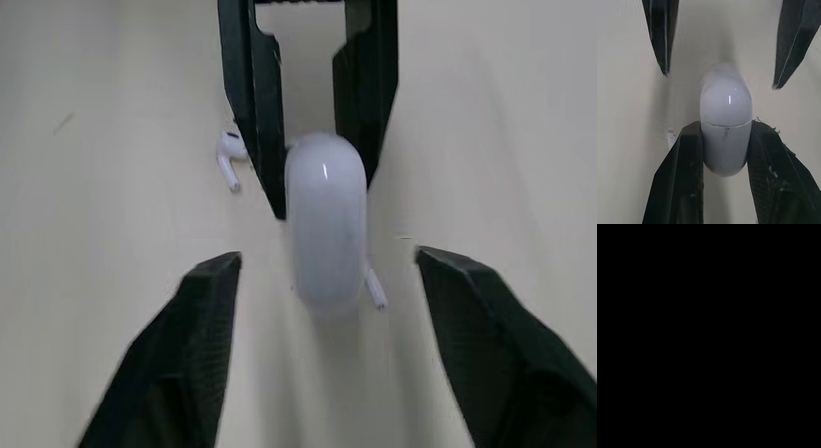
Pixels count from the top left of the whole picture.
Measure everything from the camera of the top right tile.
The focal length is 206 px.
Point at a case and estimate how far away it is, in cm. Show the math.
Location: (725, 119)
Edges: (700, 119), (752, 119)
Span in the image = 752 - 700 = 52 px
Actual span ~ 1.9 cm
Depth = focal length * actual span / span in the image = 206 * 1.9 / 52 = 7.5 cm
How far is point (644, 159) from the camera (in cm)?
15.9
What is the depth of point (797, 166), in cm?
6.5
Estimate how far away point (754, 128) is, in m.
0.08
